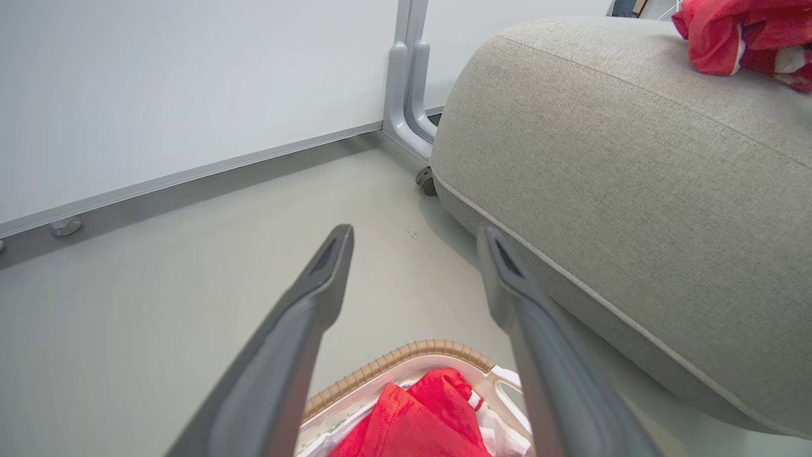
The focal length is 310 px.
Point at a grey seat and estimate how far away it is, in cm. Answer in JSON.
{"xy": [634, 191], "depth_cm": 29.9}
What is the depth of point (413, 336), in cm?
41.4
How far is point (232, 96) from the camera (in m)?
0.44
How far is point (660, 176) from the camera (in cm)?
28.3
